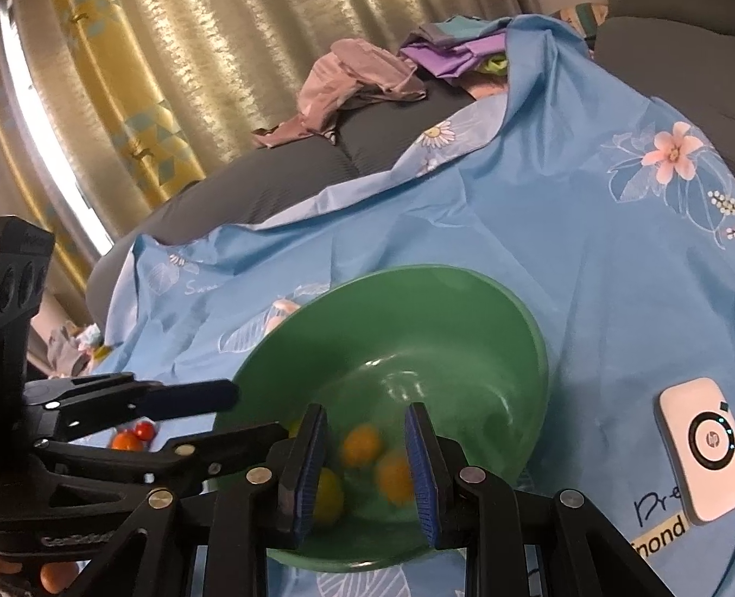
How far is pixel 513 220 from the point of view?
39.8 cm

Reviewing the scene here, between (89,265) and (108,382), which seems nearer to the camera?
(108,382)

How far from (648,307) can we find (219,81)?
1.173 meters

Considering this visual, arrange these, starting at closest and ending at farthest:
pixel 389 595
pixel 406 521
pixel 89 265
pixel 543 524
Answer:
pixel 543 524
pixel 389 595
pixel 406 521
pixel 89 265

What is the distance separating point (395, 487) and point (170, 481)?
0.140m

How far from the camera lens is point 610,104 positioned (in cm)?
38.3

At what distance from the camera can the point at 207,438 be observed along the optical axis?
0.105m

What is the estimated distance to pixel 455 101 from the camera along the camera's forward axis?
21.83 inches

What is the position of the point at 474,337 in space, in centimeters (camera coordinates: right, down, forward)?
(7.4, 2.6, 22.4)

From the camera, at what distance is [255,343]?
0.376 metres

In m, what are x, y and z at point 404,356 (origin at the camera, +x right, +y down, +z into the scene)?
(0.030, 0.046, 0.262)

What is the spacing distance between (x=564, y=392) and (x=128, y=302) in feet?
2.706

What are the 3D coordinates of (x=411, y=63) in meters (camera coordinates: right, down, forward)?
(0.080, -0.440, 0.506)

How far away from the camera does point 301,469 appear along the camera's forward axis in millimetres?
76

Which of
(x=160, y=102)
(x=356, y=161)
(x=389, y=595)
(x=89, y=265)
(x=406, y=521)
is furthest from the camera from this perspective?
(x=89, y=265)

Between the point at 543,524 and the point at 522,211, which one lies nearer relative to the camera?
the point at 543,524

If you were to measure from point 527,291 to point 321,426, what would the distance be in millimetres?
255

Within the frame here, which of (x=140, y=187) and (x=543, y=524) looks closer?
(x=543, y=524)

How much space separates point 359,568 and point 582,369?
7.91 inches

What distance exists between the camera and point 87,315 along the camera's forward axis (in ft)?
3.515

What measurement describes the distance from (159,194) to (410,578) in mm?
1207

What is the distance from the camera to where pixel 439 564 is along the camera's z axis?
0.138 meters

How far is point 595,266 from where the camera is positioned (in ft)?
0.916
